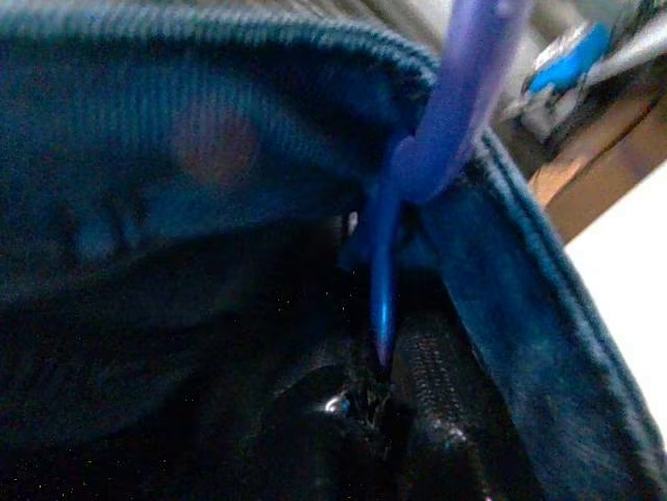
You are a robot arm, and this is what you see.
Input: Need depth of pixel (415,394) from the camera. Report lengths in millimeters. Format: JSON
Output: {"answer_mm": 62}
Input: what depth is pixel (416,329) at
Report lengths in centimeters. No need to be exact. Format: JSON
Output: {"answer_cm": 7}
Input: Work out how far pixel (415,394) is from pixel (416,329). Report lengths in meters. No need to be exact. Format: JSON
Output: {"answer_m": 0.01}
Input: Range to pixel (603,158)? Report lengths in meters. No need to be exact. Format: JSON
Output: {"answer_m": 0.96}
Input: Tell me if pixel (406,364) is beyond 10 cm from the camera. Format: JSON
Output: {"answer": false}
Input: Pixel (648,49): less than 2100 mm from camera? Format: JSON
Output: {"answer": true}
